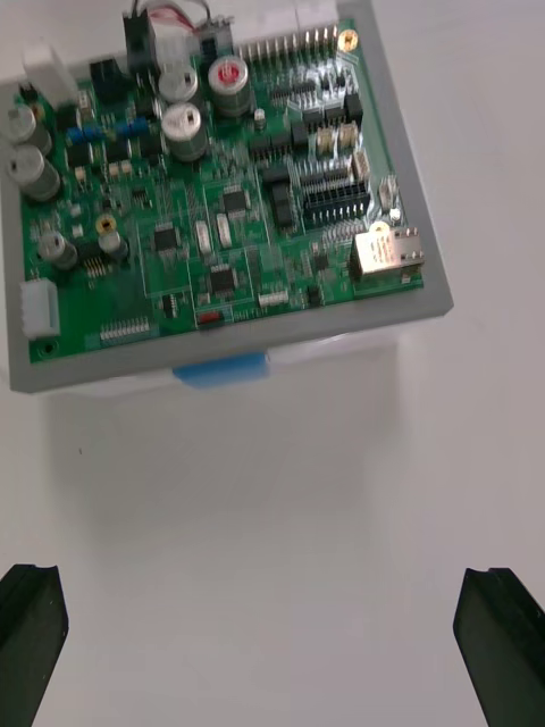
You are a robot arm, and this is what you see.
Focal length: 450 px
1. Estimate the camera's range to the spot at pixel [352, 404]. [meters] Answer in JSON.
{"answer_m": 0.322}
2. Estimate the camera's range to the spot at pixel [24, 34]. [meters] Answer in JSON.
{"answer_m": 0.412}
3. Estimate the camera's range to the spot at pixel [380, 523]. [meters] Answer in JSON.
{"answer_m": 0.305}
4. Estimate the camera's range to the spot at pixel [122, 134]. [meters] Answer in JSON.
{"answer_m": 0.207}
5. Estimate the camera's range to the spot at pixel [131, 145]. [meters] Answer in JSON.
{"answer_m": 0.207}
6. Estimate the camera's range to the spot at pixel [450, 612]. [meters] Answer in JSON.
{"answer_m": 0.289}
